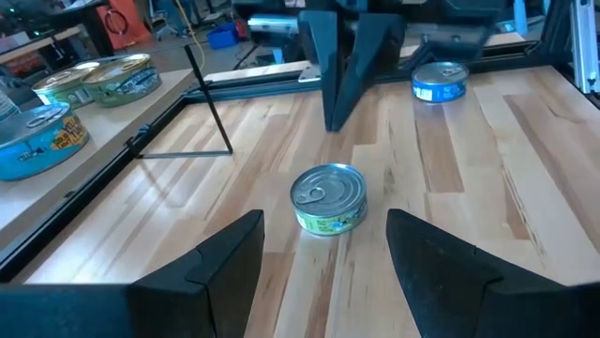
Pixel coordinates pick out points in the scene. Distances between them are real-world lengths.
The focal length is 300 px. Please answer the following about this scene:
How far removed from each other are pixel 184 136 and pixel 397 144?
1.319 ft

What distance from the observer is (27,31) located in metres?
3.084

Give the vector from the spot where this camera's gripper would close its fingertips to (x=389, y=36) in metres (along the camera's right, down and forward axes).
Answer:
(0.045, -0.105, 0.082)

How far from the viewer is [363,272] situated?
28.7cm

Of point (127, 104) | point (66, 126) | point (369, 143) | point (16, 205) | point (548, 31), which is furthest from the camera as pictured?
point (548, 31)

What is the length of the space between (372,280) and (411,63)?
434 millimetres

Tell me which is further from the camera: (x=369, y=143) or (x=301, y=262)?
(x=369, y=143)

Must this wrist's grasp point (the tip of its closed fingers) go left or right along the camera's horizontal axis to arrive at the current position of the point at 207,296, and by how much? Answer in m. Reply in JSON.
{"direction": "left", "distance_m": 0.028}

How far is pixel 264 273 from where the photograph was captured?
0.310 meters

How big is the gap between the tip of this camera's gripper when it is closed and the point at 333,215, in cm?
19.2

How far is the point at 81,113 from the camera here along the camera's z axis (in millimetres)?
373

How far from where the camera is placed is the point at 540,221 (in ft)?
0.945

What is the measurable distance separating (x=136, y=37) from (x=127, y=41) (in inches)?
7.78

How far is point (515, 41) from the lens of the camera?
0.586 metres

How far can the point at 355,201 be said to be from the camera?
0.303 meters

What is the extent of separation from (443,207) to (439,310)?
10.88 inches

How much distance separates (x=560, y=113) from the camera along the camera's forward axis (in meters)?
0.407

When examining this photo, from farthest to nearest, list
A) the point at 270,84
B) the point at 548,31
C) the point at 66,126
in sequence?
the point at 270,84, the point at 548,31, the point at 66,126

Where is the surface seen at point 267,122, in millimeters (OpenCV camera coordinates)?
(-64, -91, 564)

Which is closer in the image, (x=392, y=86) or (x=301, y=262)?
(x=301, y=262)

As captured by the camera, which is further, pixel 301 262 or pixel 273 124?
pixel 273 124

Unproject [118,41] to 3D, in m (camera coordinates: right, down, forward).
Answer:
(-2.547, -1.802, 4.174)

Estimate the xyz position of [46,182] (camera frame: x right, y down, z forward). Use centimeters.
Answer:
(-21.3, 0.9, 25.1)

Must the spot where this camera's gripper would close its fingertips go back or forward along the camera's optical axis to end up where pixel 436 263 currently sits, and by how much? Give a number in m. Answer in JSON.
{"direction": "back", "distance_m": 0.034}

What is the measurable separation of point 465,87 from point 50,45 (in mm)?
4082

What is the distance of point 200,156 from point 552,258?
482 mm

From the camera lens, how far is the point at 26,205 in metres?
0.230
